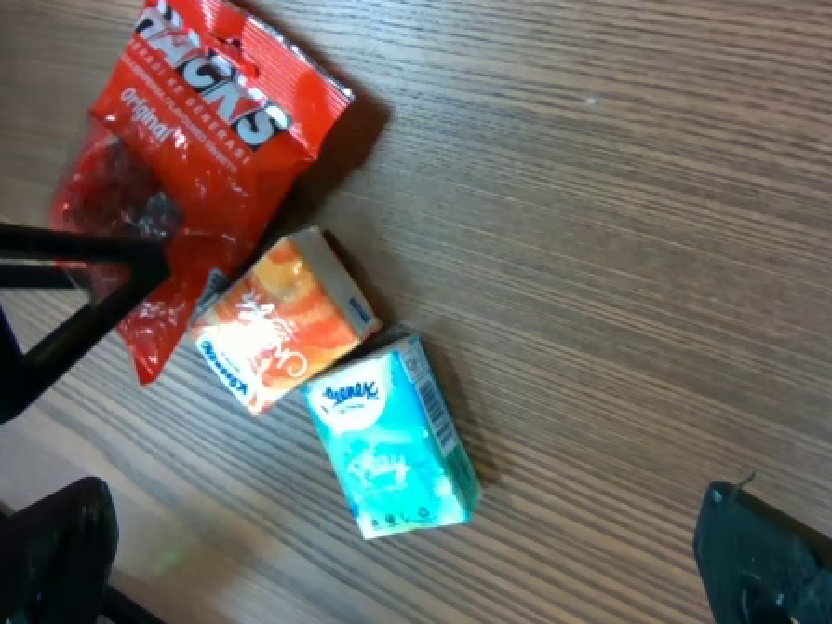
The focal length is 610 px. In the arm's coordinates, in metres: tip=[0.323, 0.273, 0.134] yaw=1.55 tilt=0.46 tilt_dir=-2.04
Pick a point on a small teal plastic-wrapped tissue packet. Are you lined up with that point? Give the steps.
Small teal plastic-wrapped tissue packet: at (376, 401)
Going straight down, the gripper lands at: (568, 301)
Offset right in the image ≈ -0.066 m
Offset up in the image ≈ -0.042 m
Image right, in the arm's axes = (cos(yaw), sin(yaw)) = (cos(1.55), sin(1.55)) = (0.021, 1.000)
Image up, in the arm's axes = (-sin(yaw), cos(yaw)) = (-1.000, 0.021)
Move = offset right × image right + offset up × image up = -0.066 × (0.021, 1.000) + (-0.042) × (-1.000, 0.021) = (0.041, -0.067) m
Goal = tip + move = (0.323, 0.273) + (0.041, -0.067) = (0.364, 0.206) m
Distance to move = √(0.041² + (-0.067)²) = 0.079 m
Lined up (within 0.02 m)? 0.079 ≥ 0.02, so no
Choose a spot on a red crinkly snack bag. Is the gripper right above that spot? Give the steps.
Red crinkly snack bag: at (214, 112)
Going straight down, the gripper lands at: (568, 301)
Offset right in the image ≈ -0.139 m
Offset up in the image ≈ 0.067 m
Image right, in the arm's axes = (cos(yaw), sin(yaw)) = (cos(1.55), sin(1.55)) = (0.021, 1.000)
Image up, in the arm's axes = (-sin(yaw), cos(yaw)) = (-1.000, 0.021)
Move = offset right × image right + offset up × image up = -0.139 × (0.021, 1.000) + 0.067 × (-1.000, 0.021) = (-0.070, -0.138) m
Goal = tip + move = (0.323, 0.273) + (-0.070, -0.138) = (0.253, 0.135) m
Distance to move = √((-0.070)² + (-0.138)²) = 0.155 m
Lined up (within 0.02 m)? 0.155 ≥ 0.02, so no
